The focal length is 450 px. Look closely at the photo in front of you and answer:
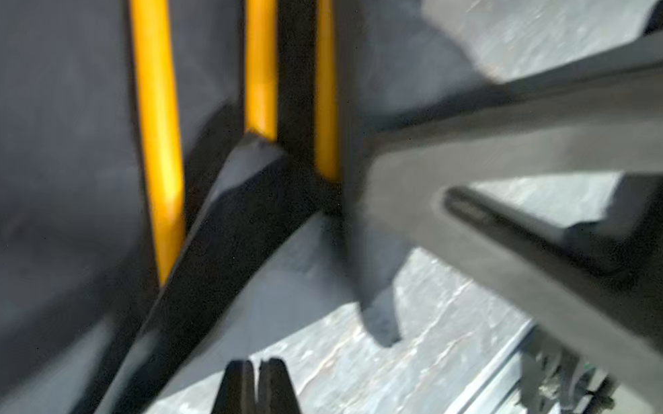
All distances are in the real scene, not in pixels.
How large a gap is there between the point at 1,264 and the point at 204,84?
0.193 feet

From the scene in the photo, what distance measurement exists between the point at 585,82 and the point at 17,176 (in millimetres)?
111

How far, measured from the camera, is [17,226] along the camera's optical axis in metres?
0.088

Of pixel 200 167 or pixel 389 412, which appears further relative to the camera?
pixel 389 412

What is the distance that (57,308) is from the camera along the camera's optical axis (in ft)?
0.329

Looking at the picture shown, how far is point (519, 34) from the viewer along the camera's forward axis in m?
0.212

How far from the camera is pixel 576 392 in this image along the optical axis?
1.255 ft

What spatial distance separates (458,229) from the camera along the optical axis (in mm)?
94

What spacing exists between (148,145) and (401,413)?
0.184m

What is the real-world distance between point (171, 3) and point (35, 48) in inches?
1.21

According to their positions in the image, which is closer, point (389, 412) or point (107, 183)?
point (107, 183)

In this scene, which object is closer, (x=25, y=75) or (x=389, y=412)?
(x=25, y=75)

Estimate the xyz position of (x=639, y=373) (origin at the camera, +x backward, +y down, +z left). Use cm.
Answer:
(-10.0, 2.7, -5.5)

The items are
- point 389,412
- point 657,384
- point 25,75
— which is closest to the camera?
point 25,75

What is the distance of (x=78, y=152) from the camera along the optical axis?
3.61 inches

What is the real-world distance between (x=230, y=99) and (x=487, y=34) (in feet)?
0.419

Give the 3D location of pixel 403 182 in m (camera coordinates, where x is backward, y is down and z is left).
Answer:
(-0.089, -0.005, -0.013)

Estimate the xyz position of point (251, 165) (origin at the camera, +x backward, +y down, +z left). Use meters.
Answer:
(-0.123, -0.011, 0.022)

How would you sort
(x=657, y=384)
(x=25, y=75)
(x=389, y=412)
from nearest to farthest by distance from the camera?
1. (x=25, y=75)
2. (x=657, y=384)
3. (x=389, y=412)

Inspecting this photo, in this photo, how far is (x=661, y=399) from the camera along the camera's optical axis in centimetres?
10.1

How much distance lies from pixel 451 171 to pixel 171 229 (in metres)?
0.068

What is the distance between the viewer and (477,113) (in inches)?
3.44

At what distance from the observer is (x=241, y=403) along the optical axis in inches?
3.24
